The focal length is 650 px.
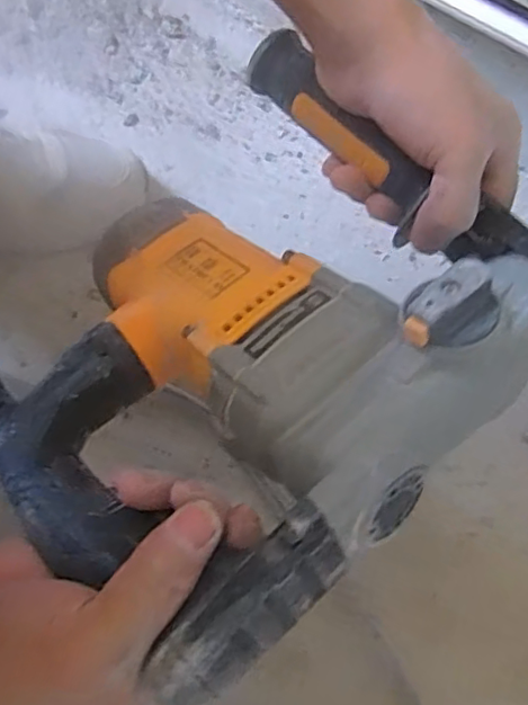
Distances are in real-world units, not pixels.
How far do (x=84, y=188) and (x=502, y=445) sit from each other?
0.409m

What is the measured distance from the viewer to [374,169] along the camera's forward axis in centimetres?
35.1

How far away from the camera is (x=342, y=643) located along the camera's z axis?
1.435ft

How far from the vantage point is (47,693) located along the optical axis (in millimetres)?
242

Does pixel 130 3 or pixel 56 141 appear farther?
pixel 130 3

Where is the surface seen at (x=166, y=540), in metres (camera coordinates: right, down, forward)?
(-0.037, 0.072, 0.256)

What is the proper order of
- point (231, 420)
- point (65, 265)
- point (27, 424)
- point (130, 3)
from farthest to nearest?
point (130, 3), point (65, 265), point (27, 424), point (231, 420)

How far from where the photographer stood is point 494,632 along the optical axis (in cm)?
44.0

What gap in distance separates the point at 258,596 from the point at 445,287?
14.7cm

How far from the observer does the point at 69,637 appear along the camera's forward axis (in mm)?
241

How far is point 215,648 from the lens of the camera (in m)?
0.240

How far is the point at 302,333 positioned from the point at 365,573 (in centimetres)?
22.8

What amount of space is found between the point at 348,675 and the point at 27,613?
25.9 centimetres

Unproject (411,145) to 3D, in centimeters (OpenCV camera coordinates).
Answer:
(7.2, -10.0, 31.1)

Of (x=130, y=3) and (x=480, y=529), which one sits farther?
(x=130, y=3)

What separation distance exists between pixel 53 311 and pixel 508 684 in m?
0.445

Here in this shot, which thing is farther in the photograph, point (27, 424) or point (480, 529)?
point (480, 529)

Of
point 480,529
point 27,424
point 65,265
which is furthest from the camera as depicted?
point 65,265

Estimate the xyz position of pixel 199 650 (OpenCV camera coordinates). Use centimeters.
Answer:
(-2.2, 10.7, 23.9)

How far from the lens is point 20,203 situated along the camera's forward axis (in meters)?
0.579

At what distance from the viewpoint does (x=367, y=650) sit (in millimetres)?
434

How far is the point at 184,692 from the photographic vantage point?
238 mm

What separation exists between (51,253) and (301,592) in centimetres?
42.3
